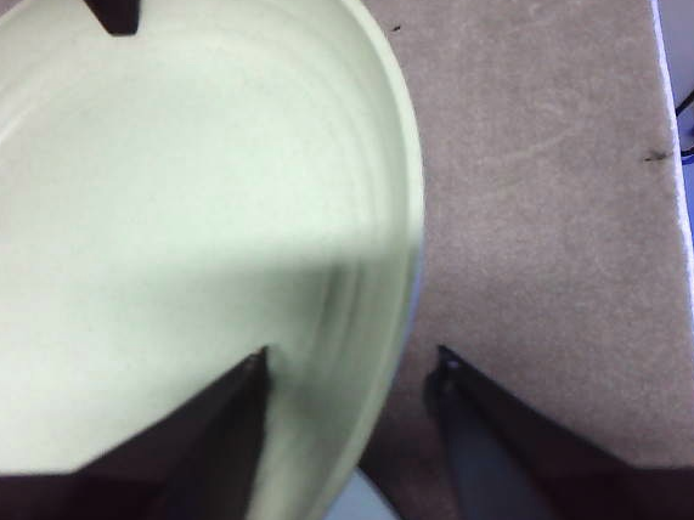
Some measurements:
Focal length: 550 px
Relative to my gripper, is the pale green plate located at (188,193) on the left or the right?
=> left
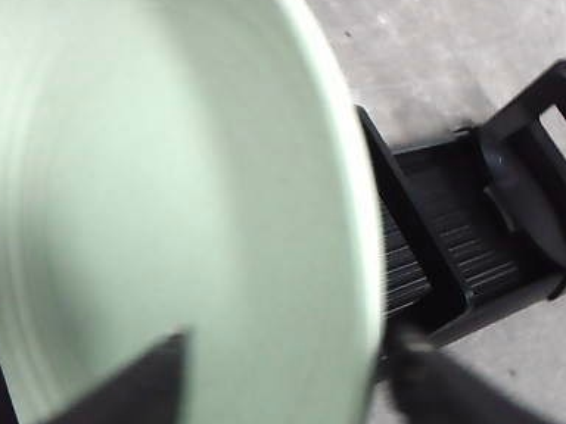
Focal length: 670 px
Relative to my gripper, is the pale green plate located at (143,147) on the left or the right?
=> left
